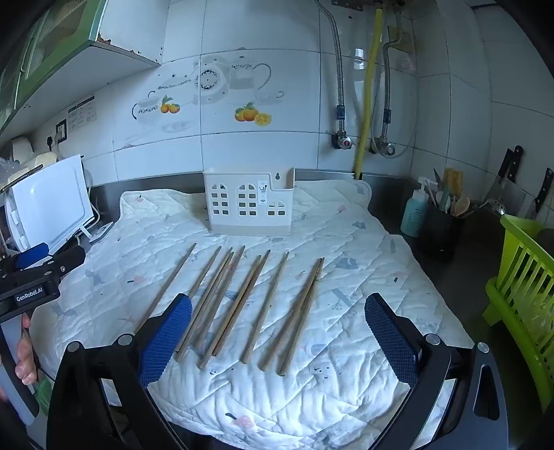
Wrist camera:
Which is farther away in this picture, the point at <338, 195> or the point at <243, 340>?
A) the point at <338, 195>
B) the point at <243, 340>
A
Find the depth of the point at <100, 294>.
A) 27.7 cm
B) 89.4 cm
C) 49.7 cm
A
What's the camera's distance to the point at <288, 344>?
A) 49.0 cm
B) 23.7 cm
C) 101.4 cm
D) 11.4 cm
B
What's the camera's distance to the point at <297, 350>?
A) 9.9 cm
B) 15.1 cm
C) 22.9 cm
C
